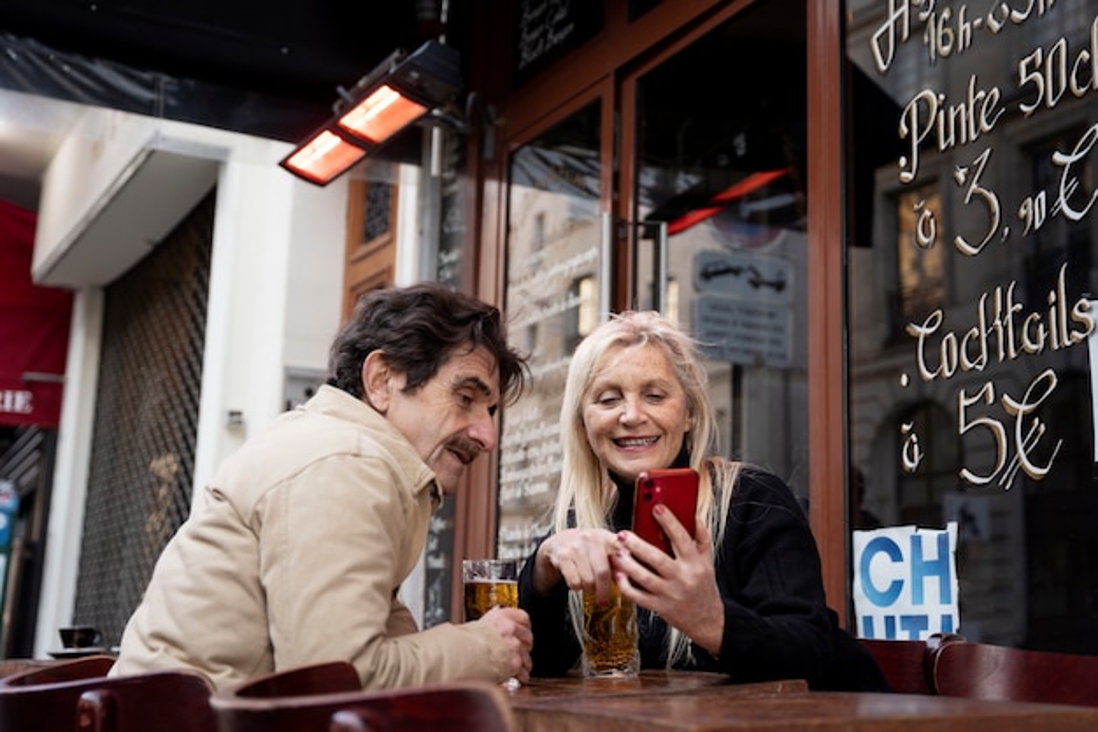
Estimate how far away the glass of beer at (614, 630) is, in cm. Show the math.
Edges: (613, 583), (617, 676)
Actual span ~ 15.1 cm
Apparent span = sqrt((617 - 613)**2 + (676 - 583)**2) = 93 px
Focal length ~ 1340 px
Distance = focal length * actual span / apparent span = 1340 * 15.1 / 93 = 217.6 cm
